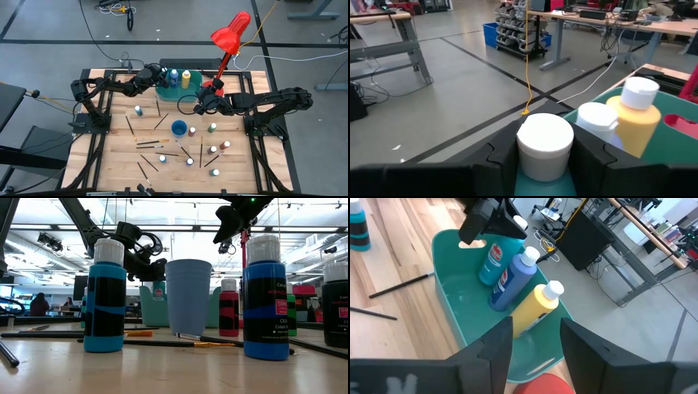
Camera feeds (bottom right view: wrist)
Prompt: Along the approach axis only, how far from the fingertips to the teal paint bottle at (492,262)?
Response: 262 mm.

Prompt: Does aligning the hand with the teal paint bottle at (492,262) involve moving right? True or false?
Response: False.

